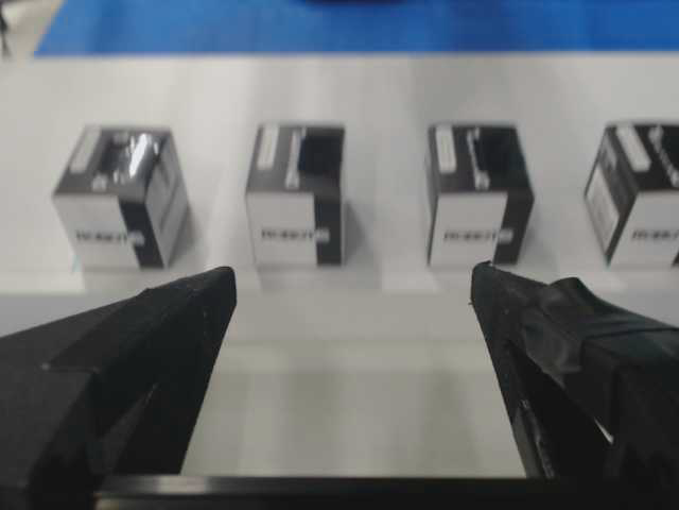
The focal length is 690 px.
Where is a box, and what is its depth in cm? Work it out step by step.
Position in the image: (121, 204)
Endpoints: (120, 128), (120, 267)
Apparent size = 267 - 128 = 139 px
True size ≈ 7.5 cm
Distance = focal length * true size / apparent size = 690 * 7.5 / 139 = 37.2 cm
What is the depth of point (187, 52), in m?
0.673
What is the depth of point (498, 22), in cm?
72.0
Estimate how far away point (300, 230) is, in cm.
35.4
